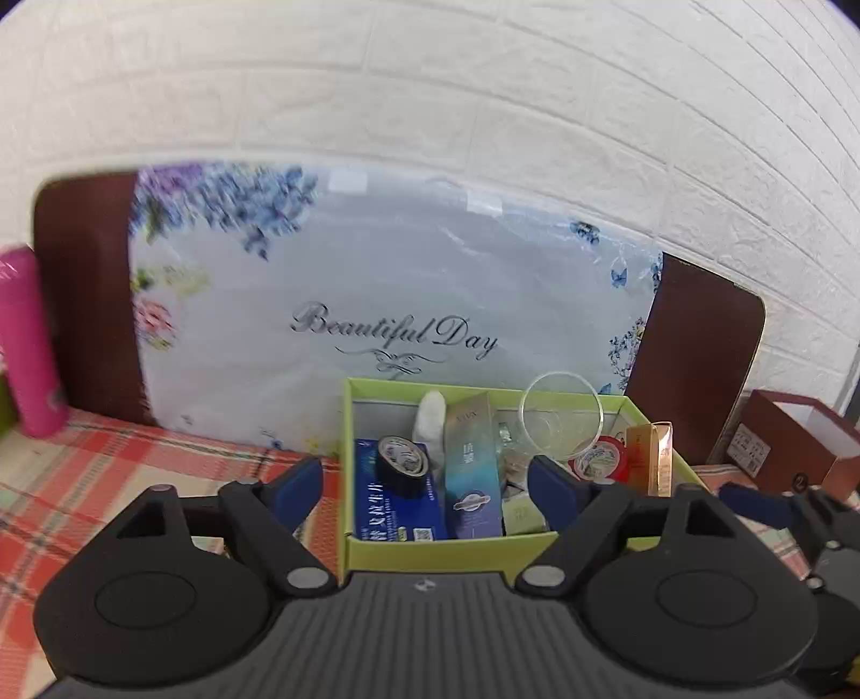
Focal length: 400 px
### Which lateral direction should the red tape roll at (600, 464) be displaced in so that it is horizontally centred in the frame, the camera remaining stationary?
left

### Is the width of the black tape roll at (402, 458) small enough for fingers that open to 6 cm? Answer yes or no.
Yes.

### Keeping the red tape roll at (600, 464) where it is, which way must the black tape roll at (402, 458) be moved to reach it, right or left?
right

